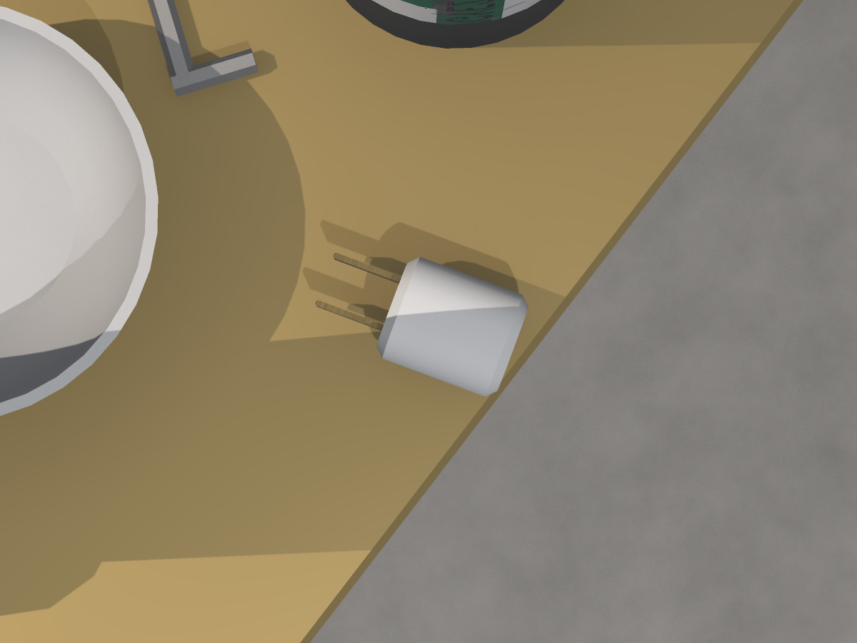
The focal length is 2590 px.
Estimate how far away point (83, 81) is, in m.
0.637
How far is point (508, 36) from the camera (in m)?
0.660
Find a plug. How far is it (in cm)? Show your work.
Pixel: (445, 324)
Edge pixels: (400, 364), (437, 264)
Size in the image = sqrt((437 - 400)^2 + (364 - 264)^2) = 107 px
Physical size ≈ 2.7 cm
Depth = focal length * physical size / size in the image = 2590 * 2.7 / 107 = 65.4 cm
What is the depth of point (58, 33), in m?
0.628
